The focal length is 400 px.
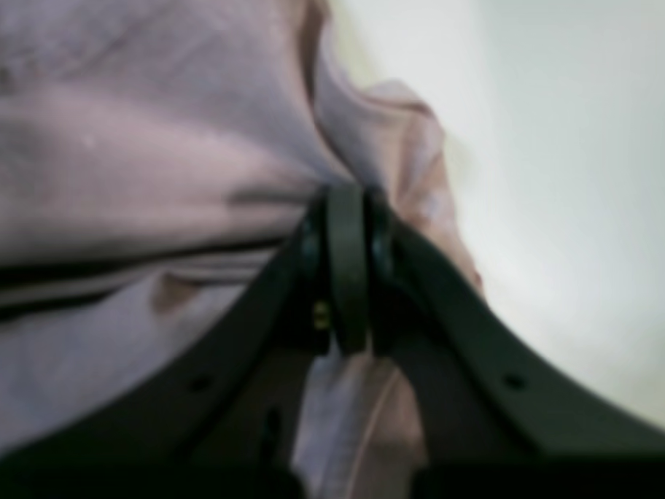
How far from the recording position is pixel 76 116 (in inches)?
4.61

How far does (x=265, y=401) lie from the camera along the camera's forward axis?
0.230 feet

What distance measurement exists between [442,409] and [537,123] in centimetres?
9.4

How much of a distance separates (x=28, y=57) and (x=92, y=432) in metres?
0.110

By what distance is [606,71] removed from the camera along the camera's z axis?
12.1cm

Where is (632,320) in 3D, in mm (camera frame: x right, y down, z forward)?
(100, 24, 125)

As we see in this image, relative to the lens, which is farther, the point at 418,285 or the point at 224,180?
the point at 224,180

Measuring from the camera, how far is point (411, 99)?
0.114 metres

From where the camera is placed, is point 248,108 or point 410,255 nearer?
point 410,255

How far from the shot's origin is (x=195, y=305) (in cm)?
12.1

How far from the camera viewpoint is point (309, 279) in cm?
9.1

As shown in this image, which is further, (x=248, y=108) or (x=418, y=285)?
(x=248, y=108)

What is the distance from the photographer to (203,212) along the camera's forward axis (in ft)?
0.393

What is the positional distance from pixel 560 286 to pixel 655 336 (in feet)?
0.132

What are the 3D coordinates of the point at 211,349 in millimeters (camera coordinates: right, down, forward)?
(-20, 17, 68)

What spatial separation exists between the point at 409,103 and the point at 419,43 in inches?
0.78

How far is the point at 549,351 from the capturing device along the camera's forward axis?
124 millimetres

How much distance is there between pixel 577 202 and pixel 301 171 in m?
0.087

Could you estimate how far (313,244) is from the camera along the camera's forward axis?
0.093 meters

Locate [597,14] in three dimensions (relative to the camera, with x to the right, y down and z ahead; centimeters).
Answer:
(8.4, -7.5, 12.0)

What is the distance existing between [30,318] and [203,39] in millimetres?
95
